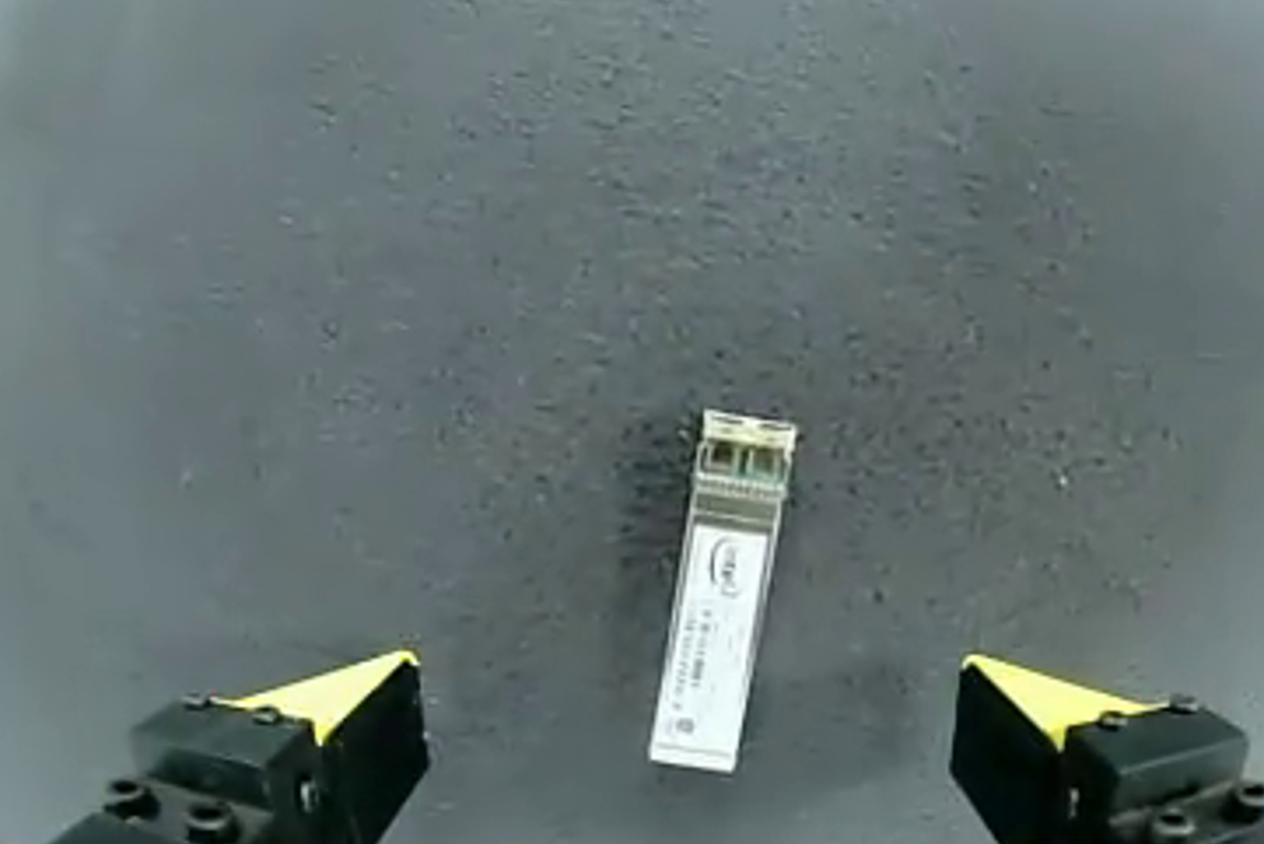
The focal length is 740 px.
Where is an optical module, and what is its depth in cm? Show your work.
Pixel: (723, 597)
Edge pixels: (676, 586), (766, 600)
Size in the image = sqrt((766 - 676)^2 + (600 - 586)^2) = 91 px
Physical size: about 1.4 cm
Depth = focal length * physical size / size in the image = 740 * 1.4 / 91 = 11.4 cm
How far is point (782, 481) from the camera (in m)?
0.11
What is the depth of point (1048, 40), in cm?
12.5
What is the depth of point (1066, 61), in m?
0.12
